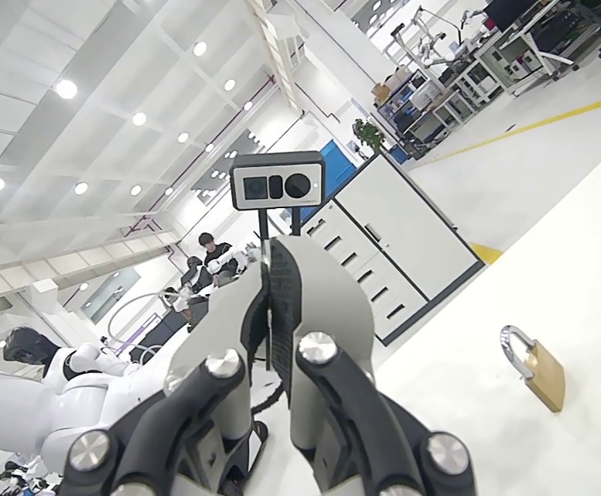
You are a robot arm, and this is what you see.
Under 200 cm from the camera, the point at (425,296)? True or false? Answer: false
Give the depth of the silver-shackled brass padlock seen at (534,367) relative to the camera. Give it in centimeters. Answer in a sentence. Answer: Looking through the camera, the silver-shackled brass padlock seen at (534,367) is about 28.1 cm away.
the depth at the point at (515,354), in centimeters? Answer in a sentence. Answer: The point at (515,354) appears at a camera distance of 28.3 cm.
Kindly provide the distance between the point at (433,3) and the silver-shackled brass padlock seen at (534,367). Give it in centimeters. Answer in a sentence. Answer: Going straight from the point at (433,3) to the silver-shackled brass padlock seen at (534,367) covers 721.7 cm.
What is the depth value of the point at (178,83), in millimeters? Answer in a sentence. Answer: Relative to the camera, the point at (178,83) sits at a depth of 4707 mm.
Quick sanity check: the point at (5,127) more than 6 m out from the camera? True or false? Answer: false
